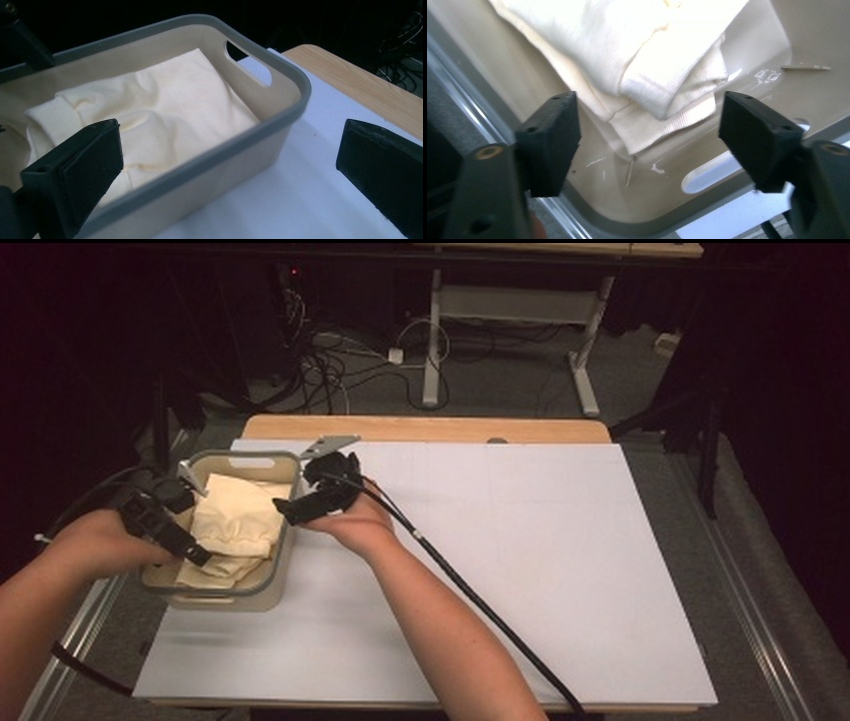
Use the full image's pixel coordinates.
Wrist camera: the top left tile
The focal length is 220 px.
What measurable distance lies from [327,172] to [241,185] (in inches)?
3.41

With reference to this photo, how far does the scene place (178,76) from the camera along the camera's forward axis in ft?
0.940

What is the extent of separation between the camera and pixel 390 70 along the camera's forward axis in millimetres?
1348

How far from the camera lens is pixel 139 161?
22.1 cm

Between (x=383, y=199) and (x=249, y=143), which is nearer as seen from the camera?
(x=383, y=199)

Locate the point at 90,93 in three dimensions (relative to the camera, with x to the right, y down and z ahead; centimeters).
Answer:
(-13.8, -3.0, 24.8)

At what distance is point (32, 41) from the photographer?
0.185m

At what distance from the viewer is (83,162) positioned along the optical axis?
0.210ft

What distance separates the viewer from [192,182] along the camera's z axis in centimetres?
15.5

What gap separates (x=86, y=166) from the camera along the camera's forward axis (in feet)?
0.214

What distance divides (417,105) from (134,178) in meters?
0.365

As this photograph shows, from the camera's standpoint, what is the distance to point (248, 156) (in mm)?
179

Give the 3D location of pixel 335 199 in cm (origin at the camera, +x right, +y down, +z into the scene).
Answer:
(11.2, 7.2, 19.7)

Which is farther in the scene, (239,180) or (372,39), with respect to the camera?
(372,39)

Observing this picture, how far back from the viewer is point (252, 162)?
0.192 meters

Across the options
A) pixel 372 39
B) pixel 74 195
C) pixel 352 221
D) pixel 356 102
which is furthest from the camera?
pixel 372 39

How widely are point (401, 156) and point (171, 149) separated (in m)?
0.197

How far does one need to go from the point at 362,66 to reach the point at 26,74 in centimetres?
150.9

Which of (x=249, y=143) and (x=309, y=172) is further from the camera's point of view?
(x=309, y=172)

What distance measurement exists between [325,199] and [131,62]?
25.7 centimetres

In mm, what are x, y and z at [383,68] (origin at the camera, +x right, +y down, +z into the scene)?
(1065, -314, 1357)

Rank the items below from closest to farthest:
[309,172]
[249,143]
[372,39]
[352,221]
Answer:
[249,143] < [352,221] < [309,172] < [372,39]

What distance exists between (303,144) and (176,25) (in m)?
0.208
